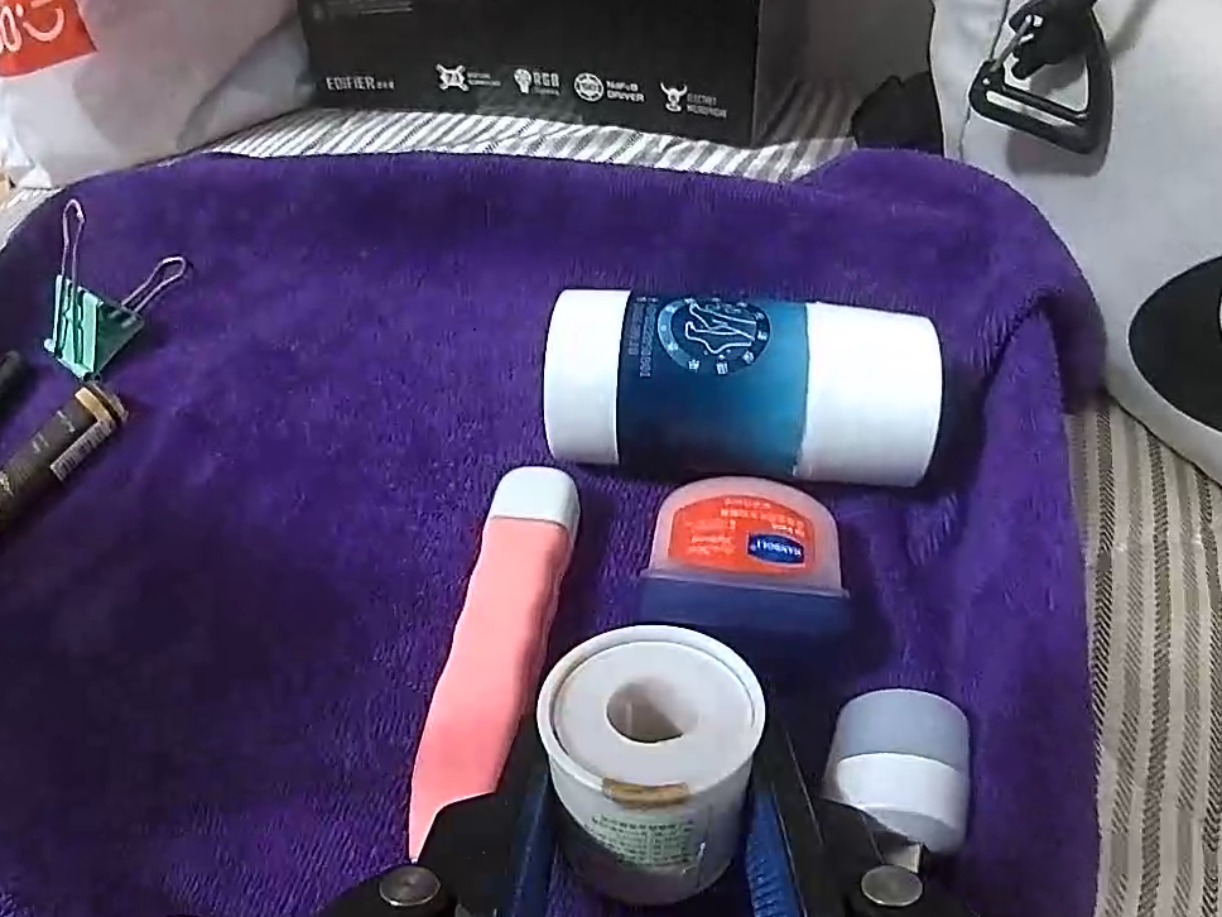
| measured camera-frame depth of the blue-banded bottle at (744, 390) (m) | 0.14 |
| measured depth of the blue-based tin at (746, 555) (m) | 0.13 |
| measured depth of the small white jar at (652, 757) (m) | 0.10 |
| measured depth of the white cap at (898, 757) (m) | 0.10 |
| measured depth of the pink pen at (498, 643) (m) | 0.13 |
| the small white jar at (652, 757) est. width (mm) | 27 |
